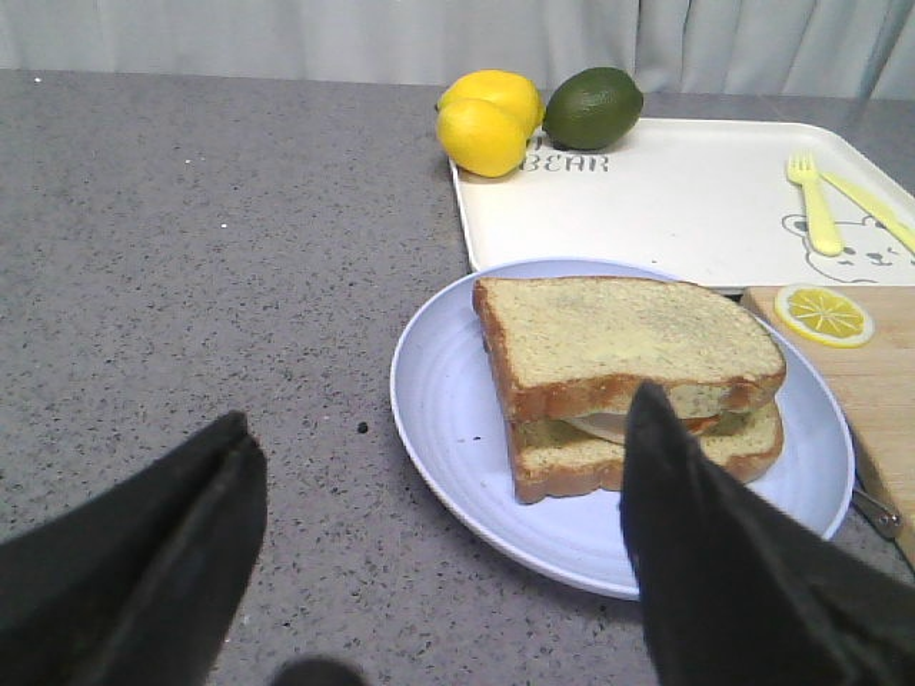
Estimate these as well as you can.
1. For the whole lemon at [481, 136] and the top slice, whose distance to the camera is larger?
The whole lemon.
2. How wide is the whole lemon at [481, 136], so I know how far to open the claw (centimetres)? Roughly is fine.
About 5 cm.
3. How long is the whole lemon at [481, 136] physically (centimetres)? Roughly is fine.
About 7 cm.
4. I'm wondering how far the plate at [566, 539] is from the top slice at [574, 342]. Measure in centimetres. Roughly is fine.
About 9 cm.
